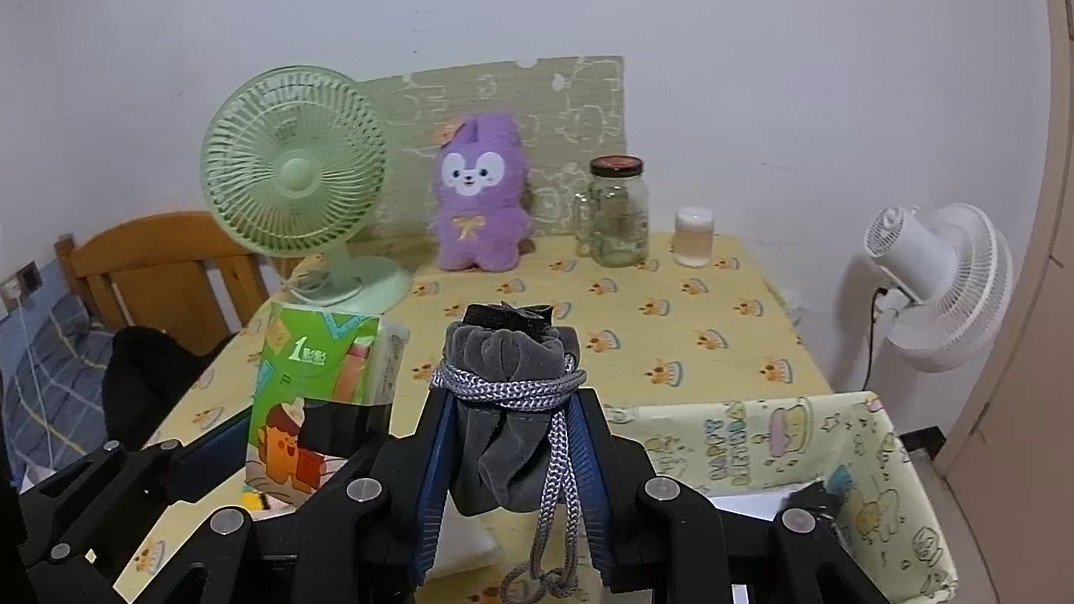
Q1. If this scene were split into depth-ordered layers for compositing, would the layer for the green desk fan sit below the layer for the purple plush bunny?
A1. No.

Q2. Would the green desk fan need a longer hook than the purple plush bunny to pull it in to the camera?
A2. No.

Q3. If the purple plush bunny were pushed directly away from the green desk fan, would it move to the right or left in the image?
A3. Right.

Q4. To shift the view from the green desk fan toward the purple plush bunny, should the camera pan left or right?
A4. Right.

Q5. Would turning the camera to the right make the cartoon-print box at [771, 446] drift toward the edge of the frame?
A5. No.

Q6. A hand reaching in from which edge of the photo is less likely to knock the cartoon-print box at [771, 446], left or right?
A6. Left.

